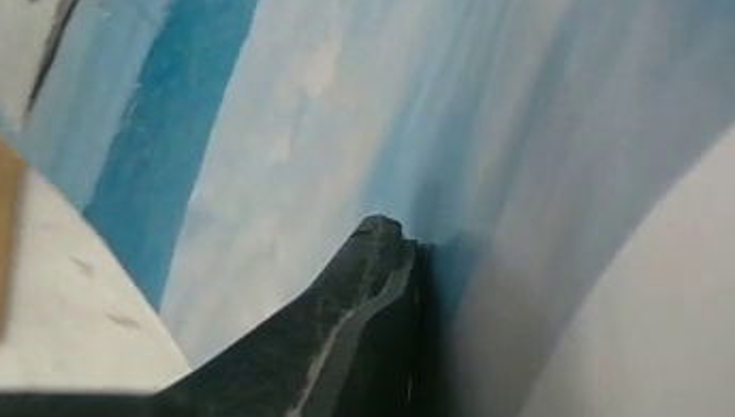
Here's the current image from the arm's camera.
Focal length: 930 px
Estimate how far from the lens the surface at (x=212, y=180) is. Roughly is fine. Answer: 10 inches
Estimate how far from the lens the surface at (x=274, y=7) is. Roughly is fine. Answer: 9 inches
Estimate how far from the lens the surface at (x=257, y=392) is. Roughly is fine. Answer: 3 inches
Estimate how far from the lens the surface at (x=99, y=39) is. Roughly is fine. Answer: 10 inches
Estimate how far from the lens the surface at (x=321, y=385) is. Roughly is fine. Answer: 3 inches
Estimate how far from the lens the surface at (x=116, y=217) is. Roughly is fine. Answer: 11 inches
